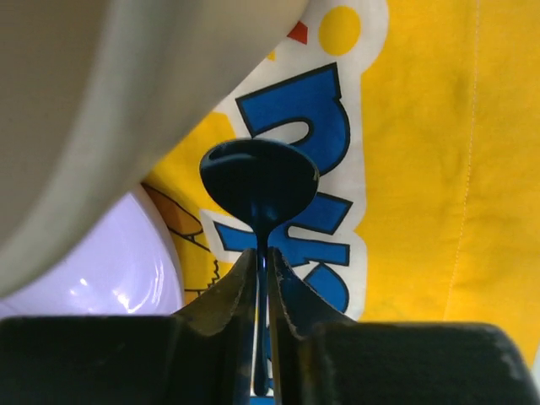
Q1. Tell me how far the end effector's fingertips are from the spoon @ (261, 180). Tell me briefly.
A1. The spoon @ (261, 180) lies roughly 4 centimeters from the fingertips.

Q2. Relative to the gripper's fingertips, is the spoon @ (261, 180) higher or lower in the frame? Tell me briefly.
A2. In the frame, the spoon @ (261, 180) appears higher than the gripper's fingertips.

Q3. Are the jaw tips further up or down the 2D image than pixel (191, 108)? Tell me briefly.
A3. The jaw tips are further down in the 2D image.

